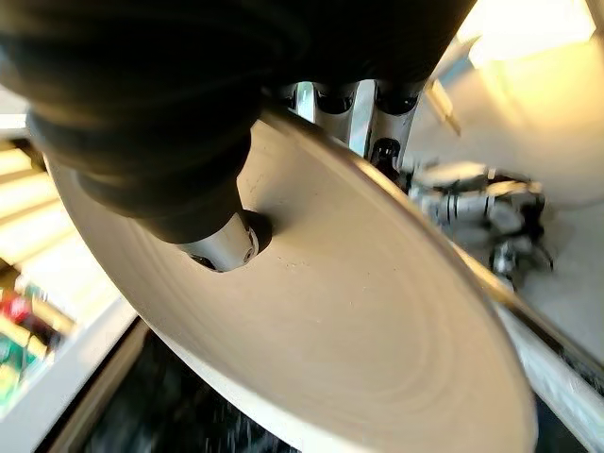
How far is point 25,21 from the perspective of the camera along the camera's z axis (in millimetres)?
37

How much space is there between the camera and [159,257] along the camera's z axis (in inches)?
7.13

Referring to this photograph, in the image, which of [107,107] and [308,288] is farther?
[308,288]

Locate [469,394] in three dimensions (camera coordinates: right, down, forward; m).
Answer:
(0.061, 0.051, 0.099)

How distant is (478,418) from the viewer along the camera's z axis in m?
0.101

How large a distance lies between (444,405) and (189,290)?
0.481 feet

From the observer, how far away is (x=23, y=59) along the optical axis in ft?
0.128

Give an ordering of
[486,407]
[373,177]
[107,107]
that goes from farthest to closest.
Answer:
[486,407], [373,177], [107,107]

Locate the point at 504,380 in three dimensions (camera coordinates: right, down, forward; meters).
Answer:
(0.061, 0.039, 0.083)

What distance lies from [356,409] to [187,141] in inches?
6.66

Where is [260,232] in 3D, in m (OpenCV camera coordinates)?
(-0.010, -0.003, 0.113)

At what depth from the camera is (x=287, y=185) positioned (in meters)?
0.094

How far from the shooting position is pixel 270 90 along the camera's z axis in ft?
0.257

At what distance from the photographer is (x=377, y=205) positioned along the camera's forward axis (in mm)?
72

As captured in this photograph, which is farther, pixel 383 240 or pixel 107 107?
pixel 383 240

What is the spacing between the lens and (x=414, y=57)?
68 millimetres

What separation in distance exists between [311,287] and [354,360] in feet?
0.147

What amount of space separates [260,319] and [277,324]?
1.3 centimetres

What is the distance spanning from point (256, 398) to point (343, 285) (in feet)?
0.461

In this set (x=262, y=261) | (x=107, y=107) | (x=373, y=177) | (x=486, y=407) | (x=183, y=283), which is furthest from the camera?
(x=183, y=283)

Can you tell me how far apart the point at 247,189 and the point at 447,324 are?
77mm

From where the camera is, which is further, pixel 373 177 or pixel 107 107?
pixel 373 177

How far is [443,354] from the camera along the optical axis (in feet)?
0.322
